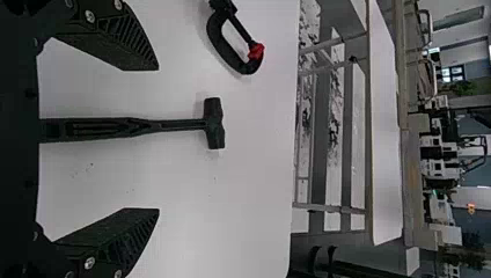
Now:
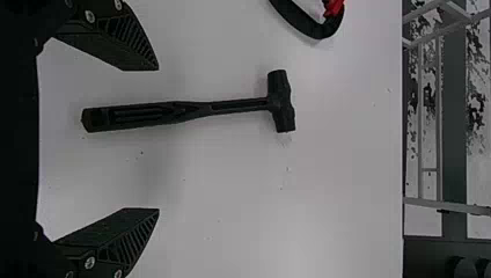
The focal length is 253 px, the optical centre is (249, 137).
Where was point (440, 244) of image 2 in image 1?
[307, 238]
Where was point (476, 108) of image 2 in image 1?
[334, 130]
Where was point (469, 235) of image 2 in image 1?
[325, 229]
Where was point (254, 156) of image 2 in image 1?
[190, 169]
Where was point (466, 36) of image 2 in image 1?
[330, 76]
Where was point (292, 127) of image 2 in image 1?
[222, 146]
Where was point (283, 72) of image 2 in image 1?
[217, 99]
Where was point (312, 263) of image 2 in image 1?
[229, 257]
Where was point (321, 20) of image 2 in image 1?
[246, 59]
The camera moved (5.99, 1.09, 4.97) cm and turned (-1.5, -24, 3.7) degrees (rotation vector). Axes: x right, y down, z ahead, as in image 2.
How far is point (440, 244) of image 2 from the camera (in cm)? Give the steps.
Same point in image 1: (307, 238)
Lens distortion: small
Corrected for the turn = (307, 238) rotated by (1.5, 24, -3.7) degrees = (446, 243)
Parallax in x = 446 - 440 = 6 px, too small to triangulate
Estimated depth ~ 168.4 cm
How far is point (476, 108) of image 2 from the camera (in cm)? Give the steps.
Same point in image 1: (334, 130)
Lens distortion: small
Corrected for the turn = (334, 130) rotated by (1.5, 24, -3.7) degrees = (480, 109)
Parallax in x = 480 - 476 = 4 px, too small to triangulate
Estimated depth ~ 205.7 cm
